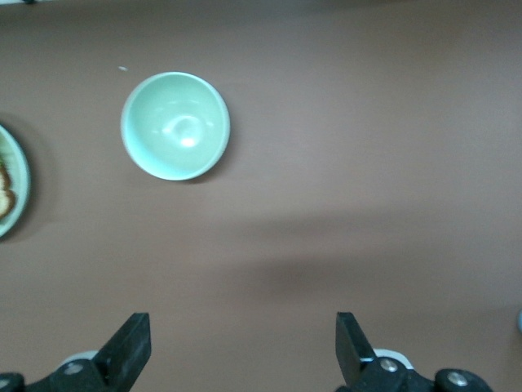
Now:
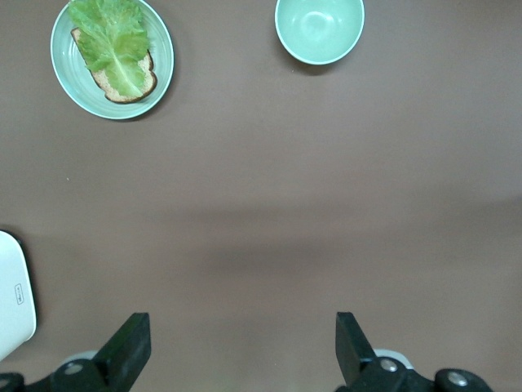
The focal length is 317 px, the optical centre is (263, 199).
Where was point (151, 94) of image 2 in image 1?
[9, 214]
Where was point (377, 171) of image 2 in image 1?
[279, 294]
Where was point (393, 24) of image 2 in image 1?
[279, 123]
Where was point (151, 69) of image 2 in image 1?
[6, 188]
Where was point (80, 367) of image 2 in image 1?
on the gripper
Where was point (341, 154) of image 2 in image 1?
[232, 275]
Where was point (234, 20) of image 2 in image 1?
[98, 130]
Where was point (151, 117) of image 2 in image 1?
[13, 238]
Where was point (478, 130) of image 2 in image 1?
[401, 239]
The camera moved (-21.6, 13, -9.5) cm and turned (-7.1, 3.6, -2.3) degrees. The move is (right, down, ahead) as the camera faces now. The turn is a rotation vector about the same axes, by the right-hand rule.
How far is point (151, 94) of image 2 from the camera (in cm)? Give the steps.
Match in image 1: (9, 214)
Lens distortion: small
With the camera's turn undone = (9, 214) rotated by (7.1, -3.6, 2.3) degrees = (-26, 163)
Disparity in x = -26 - 151 = -177 px
Pixels from centre = -26 - 263 = -289 px
Depth = (focal length * move right - pixels from centre * move ahead) / disparity = (317 * (-21.6) - (-289) * (-9.5)) / (-177) = (-6847.2 - 2745.5) / (-177) = -9592.7 / (-177) = 54.2 cm
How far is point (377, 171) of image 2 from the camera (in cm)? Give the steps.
Match in image 1: (279, 294)
Lens distortion: small
With the camera's turn undone = (279, 294) rotated by (7.1, -3.6, 2.3) degrees = (256, 253)
Disparity in x = 256 - 377 = -121 px
Pixels from centre = 256 - 263 = -7 px
Depth = (focal length * move right - pixels from centre * move ahead) / disparity = (317 * (-21.6) - (-7) * (-9.5)) / (-121) = (-6847.2 - 66.5) / (-121) = -6913.7 / (-121) = 57.1 cm
